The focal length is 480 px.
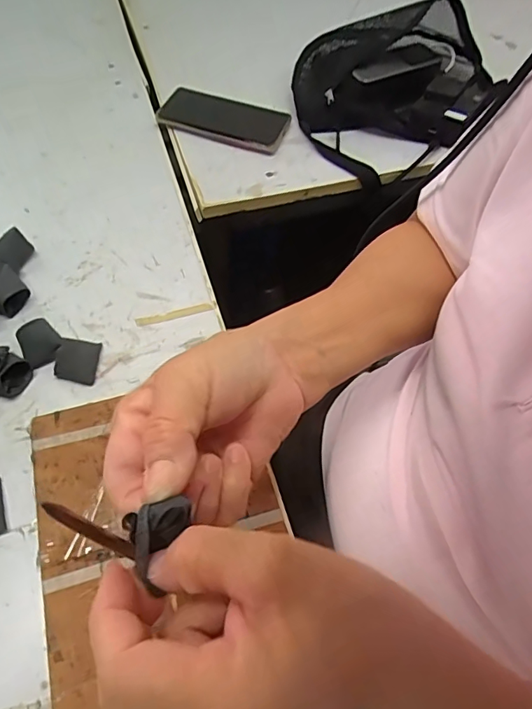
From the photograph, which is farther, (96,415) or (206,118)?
(206,118)

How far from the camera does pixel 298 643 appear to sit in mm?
139

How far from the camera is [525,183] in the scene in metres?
0.23

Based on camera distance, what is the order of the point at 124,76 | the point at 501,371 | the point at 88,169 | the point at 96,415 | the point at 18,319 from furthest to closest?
1. the point at 124,76
2. the point at 88,169
3. the point at 18,319
4. the point at 96,415
5. the point at 501,371

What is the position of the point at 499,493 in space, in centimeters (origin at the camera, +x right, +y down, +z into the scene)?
(11.0, 6.5, 22.5)

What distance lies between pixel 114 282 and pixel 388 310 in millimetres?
306

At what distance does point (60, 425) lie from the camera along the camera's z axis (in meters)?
0.39

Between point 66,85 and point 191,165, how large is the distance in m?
0.22

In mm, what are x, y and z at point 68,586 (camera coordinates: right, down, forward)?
(-140, 164, 331)

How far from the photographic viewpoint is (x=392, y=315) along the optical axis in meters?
0.29

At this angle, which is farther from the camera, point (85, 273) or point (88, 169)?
point (88, 169)

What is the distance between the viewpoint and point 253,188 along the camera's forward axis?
562 mm

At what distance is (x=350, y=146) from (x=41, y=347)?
442 millimetres

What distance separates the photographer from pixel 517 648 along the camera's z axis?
23.5cm

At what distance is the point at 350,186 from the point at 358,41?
0.706ft

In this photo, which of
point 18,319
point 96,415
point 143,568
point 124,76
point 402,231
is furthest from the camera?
point 124,76

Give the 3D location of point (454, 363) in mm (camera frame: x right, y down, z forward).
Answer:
(106, 5, 269)

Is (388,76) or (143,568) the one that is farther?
(388,76)

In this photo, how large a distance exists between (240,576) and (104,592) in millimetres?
45

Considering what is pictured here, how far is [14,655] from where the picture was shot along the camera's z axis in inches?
12.51

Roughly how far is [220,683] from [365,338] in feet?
0.64

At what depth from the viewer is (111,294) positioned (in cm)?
47.9

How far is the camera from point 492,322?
9.14 inches
